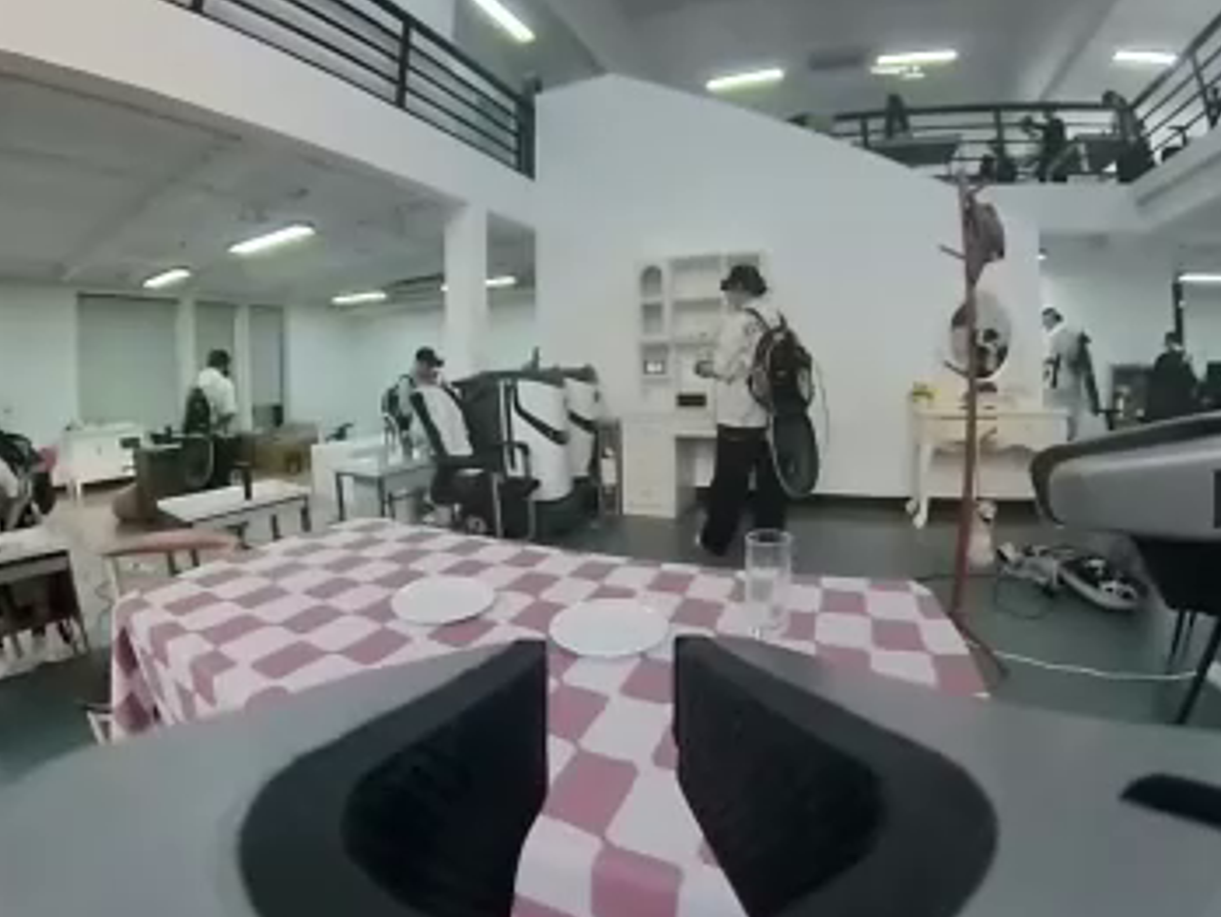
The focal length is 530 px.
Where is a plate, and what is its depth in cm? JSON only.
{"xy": [600, 628], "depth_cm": 66.5}
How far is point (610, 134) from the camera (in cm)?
427.0
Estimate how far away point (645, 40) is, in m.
6.729
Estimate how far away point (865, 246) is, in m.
3.573
